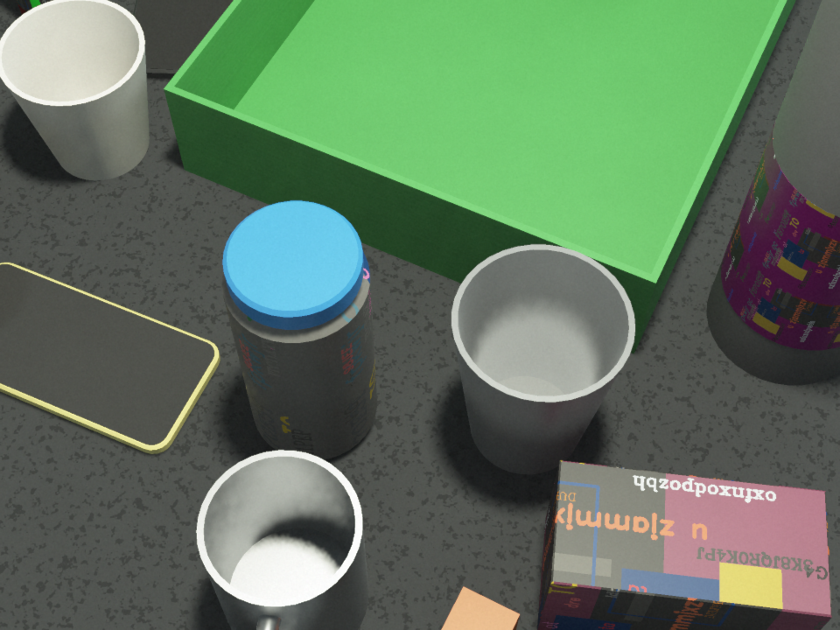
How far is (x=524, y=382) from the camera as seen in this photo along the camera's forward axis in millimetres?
689

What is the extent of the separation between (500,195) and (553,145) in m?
0.053

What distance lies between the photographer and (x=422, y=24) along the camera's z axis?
83.2 cm

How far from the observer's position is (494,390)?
0.570 metres

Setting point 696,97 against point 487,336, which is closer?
point 487,336

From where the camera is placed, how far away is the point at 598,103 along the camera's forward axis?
797 mm

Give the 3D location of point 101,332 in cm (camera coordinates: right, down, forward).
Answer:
(-18.1, 1.0, 70.0)

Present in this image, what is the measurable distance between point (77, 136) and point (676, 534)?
16.02 inches

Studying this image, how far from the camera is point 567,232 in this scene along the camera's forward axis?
2.441 ft

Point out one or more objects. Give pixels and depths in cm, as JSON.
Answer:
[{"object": "cup", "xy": [538, 349], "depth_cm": 67.1}]

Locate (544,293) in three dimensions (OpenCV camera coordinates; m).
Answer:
(0.064, -0.011, 0.633)

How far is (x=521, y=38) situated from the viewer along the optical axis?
2.710ft

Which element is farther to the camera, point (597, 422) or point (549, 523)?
point (597, 422)

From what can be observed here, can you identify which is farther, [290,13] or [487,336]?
[290,13]

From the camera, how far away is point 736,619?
56.6 centimetres

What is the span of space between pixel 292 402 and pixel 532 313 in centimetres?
13.6

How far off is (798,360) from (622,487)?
153mm

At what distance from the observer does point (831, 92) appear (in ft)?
1.701
